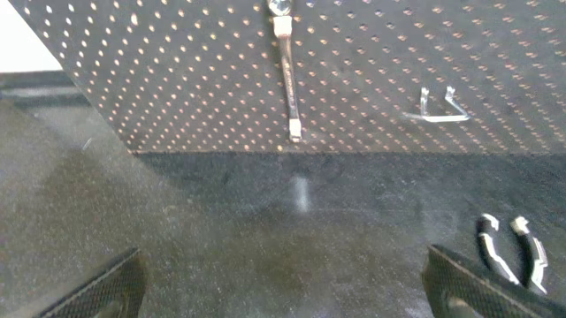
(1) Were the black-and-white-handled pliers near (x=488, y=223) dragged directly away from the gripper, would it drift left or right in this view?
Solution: right
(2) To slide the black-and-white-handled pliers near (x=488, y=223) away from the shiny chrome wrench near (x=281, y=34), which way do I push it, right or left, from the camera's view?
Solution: right
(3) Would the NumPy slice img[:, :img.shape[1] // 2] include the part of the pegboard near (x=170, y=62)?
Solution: yes
